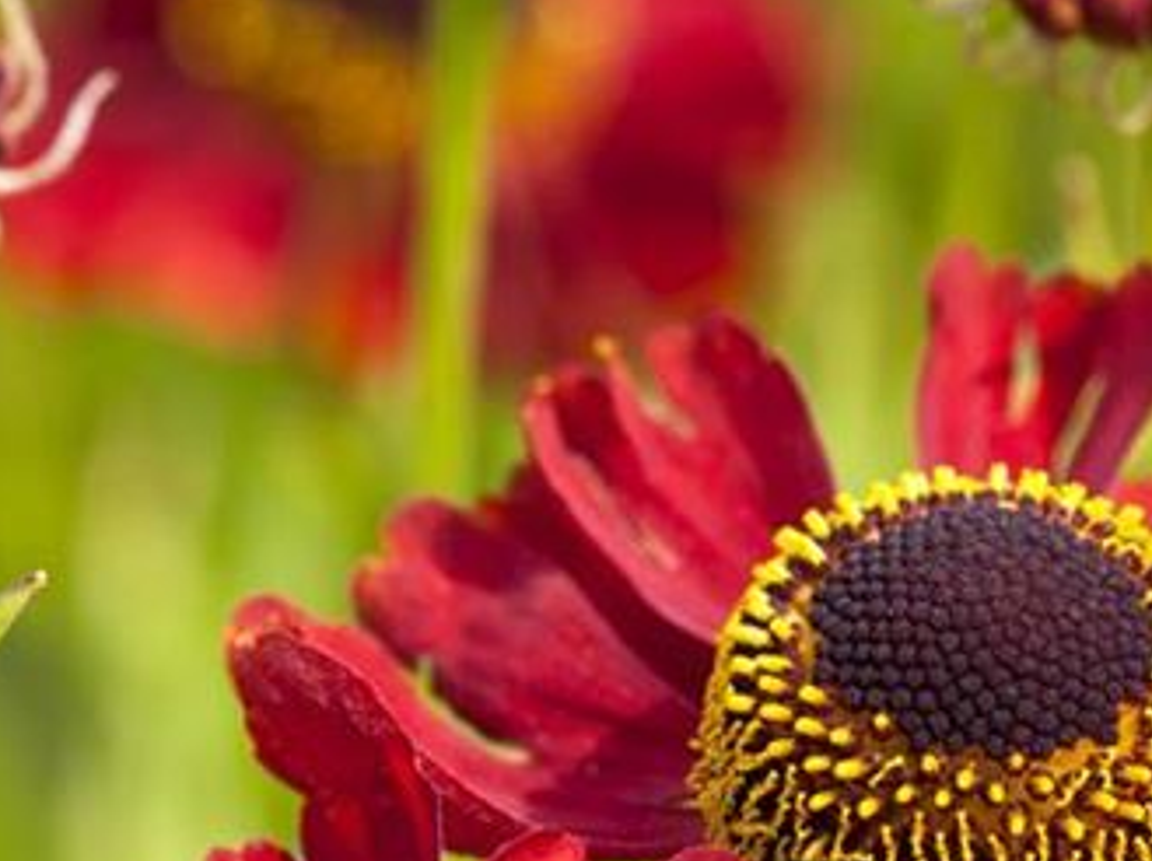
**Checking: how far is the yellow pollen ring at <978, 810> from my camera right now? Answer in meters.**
about 0.239 m

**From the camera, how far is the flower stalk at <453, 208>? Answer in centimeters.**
about 31.6 cm

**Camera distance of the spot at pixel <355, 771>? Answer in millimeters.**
about 240 mm

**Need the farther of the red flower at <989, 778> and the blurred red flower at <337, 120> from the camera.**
the blurred red flower

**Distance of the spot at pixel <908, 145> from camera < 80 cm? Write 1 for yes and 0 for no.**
1

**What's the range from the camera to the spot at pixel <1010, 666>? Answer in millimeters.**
about 238 mm

